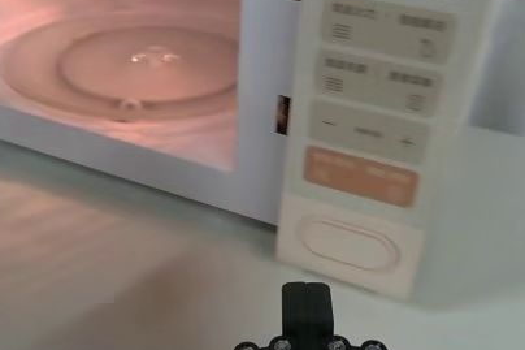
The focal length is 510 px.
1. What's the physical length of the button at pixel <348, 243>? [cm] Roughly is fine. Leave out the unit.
6
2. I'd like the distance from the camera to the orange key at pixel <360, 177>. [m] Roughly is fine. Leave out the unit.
0.26
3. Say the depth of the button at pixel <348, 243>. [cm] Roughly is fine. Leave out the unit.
29
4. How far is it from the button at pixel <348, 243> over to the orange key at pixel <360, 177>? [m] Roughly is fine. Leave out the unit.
0.05
